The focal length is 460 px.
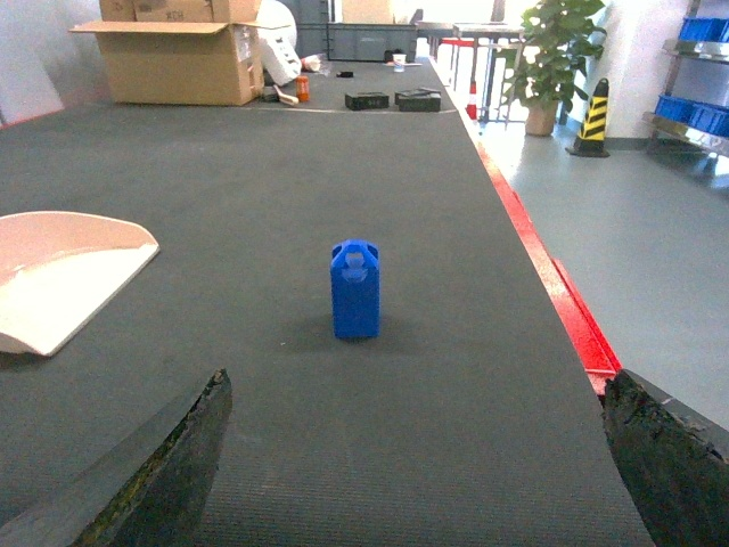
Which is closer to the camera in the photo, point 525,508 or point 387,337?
point 525,508

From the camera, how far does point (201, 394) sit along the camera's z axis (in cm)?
8.7

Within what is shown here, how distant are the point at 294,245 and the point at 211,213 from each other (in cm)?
19.0

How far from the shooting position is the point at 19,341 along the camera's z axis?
40.9 centimetres

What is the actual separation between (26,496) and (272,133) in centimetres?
103.5

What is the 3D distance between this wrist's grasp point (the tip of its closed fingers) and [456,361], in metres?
0.334

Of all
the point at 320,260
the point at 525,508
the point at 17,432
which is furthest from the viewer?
the point at 320,260

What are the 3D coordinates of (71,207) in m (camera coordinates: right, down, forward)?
(-0.498, -0.122, 0.745)

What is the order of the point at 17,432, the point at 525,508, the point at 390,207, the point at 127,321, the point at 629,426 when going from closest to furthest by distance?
the point at 629,426
the point at 525,508
the point at 17,432
the point at 127,321
the point at 390,207

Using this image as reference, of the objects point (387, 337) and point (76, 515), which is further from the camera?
point (387, 337)

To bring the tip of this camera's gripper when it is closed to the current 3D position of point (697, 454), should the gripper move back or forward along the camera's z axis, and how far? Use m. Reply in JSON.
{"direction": "back", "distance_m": 0.029}

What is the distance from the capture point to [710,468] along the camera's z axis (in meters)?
0.073

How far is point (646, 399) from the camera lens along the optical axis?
10.2 cm

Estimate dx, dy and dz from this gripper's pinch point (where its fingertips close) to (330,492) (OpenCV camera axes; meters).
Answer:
(-0.038, 0.122, 0.211)

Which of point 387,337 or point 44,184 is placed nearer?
point 387,337

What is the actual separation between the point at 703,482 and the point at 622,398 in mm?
20

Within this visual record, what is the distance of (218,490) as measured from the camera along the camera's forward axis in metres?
0.313

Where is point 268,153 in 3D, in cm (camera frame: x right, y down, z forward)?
(-23.9, -29.3, 103.6)

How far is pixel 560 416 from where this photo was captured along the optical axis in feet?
1.206

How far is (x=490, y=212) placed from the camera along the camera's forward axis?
2.482ft

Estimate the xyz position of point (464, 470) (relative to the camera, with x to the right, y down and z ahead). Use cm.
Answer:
(6.5, 13.5, 32.6)

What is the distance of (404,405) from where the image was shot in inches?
14.82

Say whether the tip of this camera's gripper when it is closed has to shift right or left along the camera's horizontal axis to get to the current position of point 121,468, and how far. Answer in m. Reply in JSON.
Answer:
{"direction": "left", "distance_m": 0.047}

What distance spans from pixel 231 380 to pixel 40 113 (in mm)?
1450

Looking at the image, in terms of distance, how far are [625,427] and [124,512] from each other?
8.9cm

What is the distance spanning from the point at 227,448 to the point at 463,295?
30.2 centimetres

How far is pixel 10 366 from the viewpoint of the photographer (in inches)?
16.34
